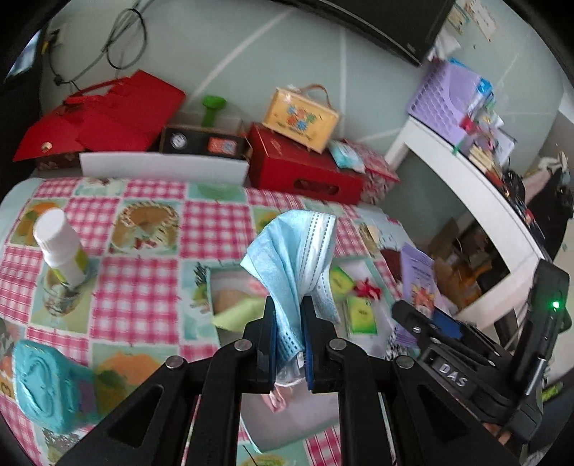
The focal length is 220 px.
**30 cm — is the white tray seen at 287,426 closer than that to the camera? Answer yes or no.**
yes

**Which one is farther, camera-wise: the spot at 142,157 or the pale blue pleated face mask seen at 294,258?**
the spot at 142,157

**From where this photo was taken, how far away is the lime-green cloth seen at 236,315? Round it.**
22 cm

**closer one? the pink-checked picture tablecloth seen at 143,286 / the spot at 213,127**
the pink-checked picture tablecloth seen at 143,286

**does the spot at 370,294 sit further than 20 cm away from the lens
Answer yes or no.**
yes

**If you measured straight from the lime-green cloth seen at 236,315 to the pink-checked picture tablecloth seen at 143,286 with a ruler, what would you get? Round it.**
14 cm

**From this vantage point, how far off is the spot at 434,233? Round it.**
146 cm

